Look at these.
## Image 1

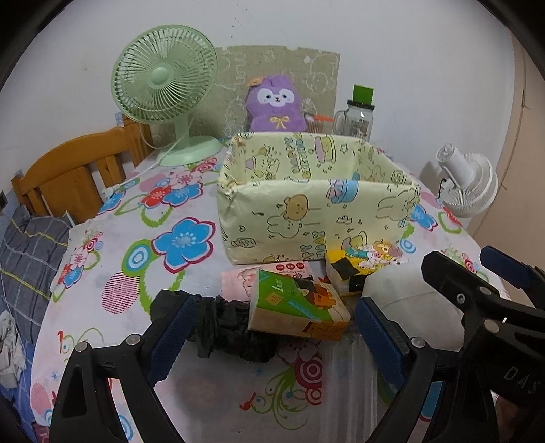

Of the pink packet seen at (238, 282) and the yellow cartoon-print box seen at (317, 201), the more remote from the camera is the pink packet.
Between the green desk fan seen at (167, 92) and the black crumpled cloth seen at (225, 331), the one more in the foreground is the black crumpled cloth.
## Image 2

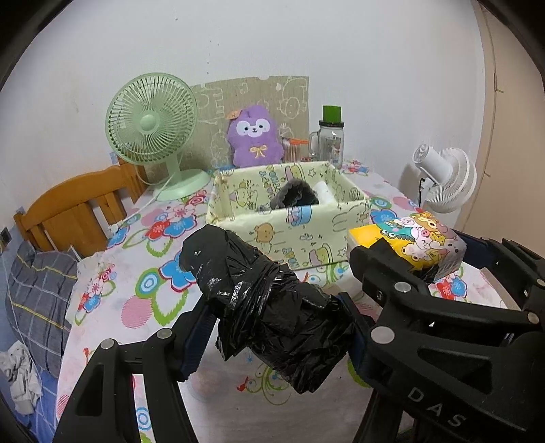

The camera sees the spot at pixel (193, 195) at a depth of 19.4 inches.
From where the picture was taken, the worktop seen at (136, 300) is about 9.8 inches away.
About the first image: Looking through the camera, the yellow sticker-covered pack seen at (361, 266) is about 7.2 inches away.
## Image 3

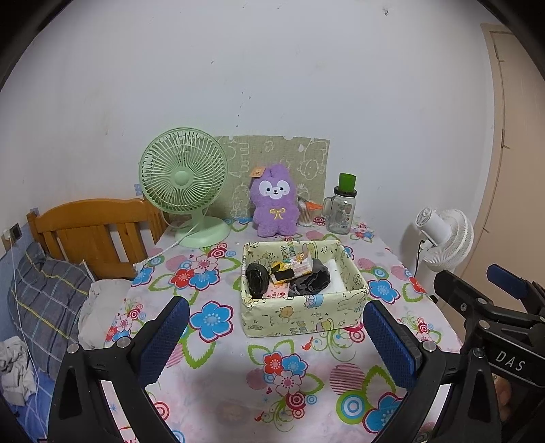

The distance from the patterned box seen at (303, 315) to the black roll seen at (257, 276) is 3.7 inches.
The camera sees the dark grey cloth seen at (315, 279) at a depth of 14.6 inches.
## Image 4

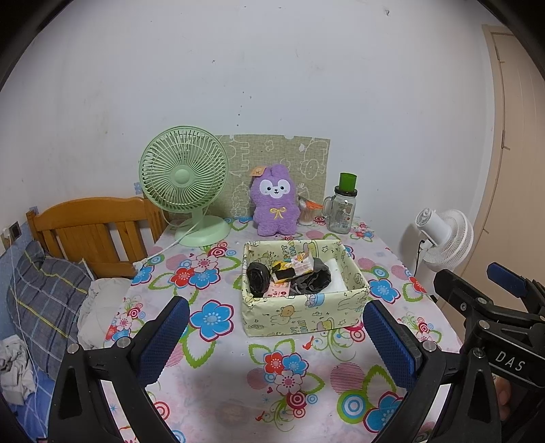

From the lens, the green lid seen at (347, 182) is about 22.7 inches away.
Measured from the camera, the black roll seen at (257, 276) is 12.7 inches away.
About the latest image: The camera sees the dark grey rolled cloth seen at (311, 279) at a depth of 14.4 inches.
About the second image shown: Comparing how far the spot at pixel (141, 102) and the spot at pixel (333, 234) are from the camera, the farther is the spot at pixel (141, 102).
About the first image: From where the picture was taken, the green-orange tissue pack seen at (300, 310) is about 5.4 inches away.
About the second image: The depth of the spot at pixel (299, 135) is 24.5 inches.
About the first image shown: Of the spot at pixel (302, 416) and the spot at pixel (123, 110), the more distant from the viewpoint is the spot at pixel (123, 110).
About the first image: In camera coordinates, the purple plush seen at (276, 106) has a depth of 16.6 inches.
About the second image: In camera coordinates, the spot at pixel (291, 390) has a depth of 6.4 inches.
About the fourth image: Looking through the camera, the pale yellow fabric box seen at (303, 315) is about 11.6 inches away.
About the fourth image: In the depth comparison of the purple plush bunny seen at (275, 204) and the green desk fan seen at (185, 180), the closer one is the green desk fan.
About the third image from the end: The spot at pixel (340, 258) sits 10.9 inches from the camera.
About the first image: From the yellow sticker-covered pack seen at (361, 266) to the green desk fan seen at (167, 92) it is 16.3 inches.
